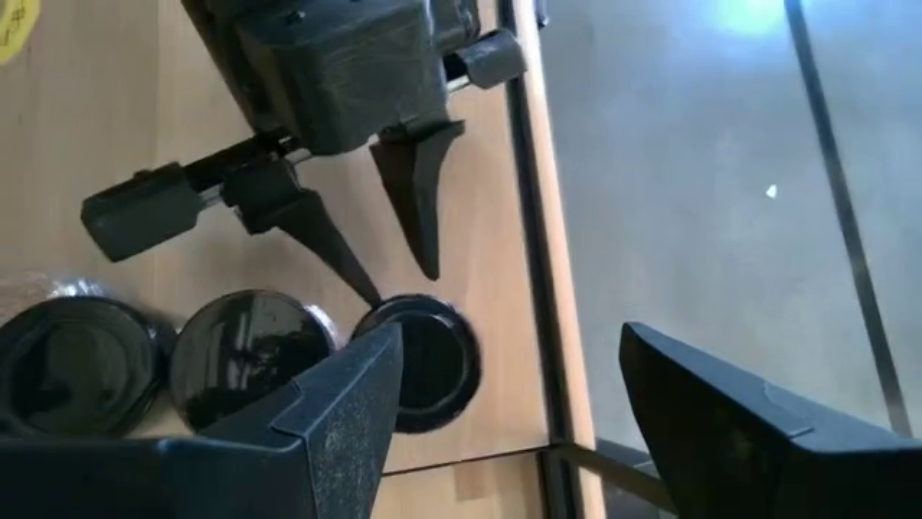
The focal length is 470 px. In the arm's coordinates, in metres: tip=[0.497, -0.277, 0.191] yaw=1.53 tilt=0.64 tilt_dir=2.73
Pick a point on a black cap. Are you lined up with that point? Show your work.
Black cap: at (440, 382)
Going straight down, the gripper lands at: (465, 348)
Error right in the image ≈ -0.009 m
Error up in the image ≈ -0.011 m
Image right, in the arm's axes = (cos(yaw), sin(yaw)) = (cos(1.53), sin(1.53)) = (0.041, 0.999)
Image up, in the arm's axes = (-sin(yaw), cos(yaw)) = (-0.999, 0.041)
Move = error right · image right + error up · image up = -0.009 · (0.041, 0.999) + (-0.011) · (-0.999, 0.041) = (0.011, -0.009) m
Goal = tip + move = (0.497, -0.277) + (0.011, -0.009) = (0.508, -0.286) m
Distance to move = √(0.011² + (-0.009)²) = 0.014 m
Lined up (within 0.02 m)? 0.014 < 0.02, so yes
